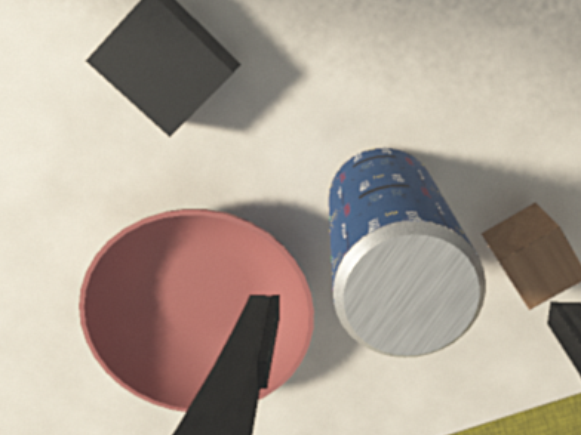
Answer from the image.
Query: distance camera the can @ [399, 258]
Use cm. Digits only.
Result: 23.9
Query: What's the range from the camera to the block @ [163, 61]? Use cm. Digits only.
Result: 29.9
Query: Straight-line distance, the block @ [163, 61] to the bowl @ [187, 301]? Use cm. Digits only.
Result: 16.1
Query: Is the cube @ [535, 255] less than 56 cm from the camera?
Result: yes
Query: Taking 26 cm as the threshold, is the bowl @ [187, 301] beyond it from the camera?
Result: yes
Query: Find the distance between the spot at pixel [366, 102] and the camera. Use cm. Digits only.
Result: 33.6
